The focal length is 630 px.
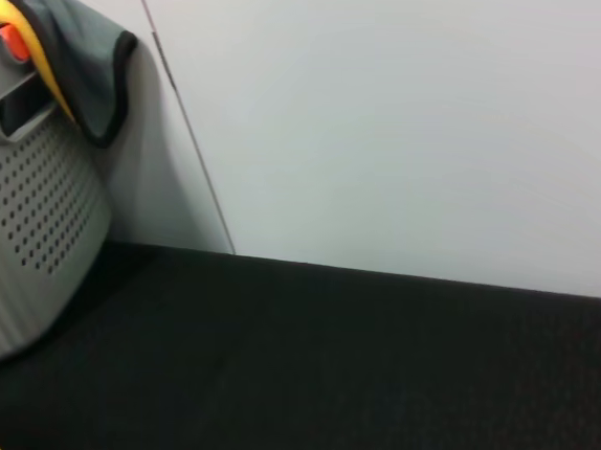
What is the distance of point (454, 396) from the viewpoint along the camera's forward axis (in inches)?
12.11

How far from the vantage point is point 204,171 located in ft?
1.717

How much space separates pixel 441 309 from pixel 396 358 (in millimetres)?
48

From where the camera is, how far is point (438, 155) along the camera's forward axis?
1.327ft

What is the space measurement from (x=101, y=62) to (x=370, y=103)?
0.681 ft

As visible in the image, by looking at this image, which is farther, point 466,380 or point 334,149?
point 334,149

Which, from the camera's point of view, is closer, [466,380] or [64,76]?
[466,380]

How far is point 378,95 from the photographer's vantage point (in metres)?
0.403

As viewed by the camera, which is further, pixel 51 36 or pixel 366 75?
pixel 51 36

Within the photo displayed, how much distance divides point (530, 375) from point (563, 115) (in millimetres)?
145

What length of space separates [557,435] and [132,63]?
394 millimetres

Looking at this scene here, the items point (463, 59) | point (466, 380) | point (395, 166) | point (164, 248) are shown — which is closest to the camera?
point (466, 380)

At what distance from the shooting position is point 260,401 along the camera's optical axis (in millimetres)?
338

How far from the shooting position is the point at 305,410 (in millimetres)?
323

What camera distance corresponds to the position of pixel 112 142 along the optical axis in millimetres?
509

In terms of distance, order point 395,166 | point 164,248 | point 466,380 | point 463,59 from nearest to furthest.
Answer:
point 466,380 → point 463,59 → point 395,166 → point 164,248

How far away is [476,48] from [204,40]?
0.634ft

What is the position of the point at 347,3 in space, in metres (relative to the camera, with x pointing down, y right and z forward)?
(-0.132, 0.028, 0.381)

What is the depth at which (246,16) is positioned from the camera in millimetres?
423

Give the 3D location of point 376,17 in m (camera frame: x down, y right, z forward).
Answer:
(-0.122, 0.045, 0.376)

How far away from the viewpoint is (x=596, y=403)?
0.933 ft

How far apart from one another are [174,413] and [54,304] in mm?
156

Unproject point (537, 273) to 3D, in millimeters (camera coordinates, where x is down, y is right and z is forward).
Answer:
(32, 156, 415)
